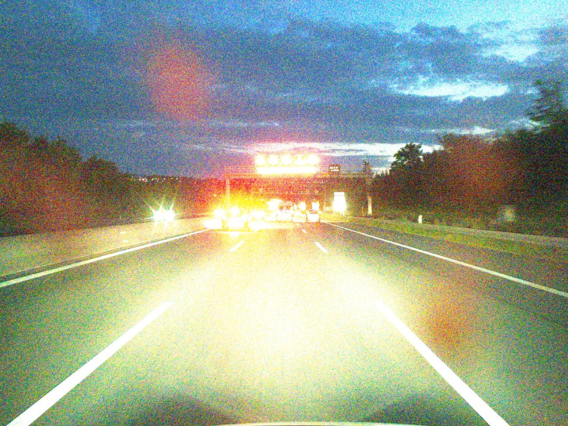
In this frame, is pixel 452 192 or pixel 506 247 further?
pixel 452 192

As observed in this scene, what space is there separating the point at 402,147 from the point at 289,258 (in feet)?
189

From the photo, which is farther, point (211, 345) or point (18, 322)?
point (18, 322)

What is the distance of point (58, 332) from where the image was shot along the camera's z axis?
6.95 metres

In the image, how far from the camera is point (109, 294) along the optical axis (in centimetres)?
1011

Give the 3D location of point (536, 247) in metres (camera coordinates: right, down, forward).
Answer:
(9.46, 1.25, 21.32)

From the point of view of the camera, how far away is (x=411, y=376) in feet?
17.4

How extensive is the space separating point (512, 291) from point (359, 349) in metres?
6.08

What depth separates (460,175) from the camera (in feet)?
152

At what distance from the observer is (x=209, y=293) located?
1039 cm

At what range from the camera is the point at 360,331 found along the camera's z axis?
7.30 meters

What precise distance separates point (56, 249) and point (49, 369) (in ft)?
36.3

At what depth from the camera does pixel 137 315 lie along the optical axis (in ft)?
26.9

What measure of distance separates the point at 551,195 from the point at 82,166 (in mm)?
66546

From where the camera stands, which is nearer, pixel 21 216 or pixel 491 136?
pixel 491 136

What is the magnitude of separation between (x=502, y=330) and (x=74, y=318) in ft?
18.7

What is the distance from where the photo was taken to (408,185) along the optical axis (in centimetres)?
6167

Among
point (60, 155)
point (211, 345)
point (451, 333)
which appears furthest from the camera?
point (60, 155)

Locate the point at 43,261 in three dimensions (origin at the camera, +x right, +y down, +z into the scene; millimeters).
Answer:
(-6071, 1169, 14616)

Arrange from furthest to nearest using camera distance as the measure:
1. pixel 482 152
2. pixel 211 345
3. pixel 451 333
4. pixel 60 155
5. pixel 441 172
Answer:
pixel 60 155 → pixel 441 172 → pixel 482 152 → pixel 451 333 → pixel 211 345

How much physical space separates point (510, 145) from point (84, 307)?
3325 centimetres

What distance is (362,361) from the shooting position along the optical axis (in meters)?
5.81

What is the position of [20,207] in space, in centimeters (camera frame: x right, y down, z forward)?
(-3061, -60, 6721)
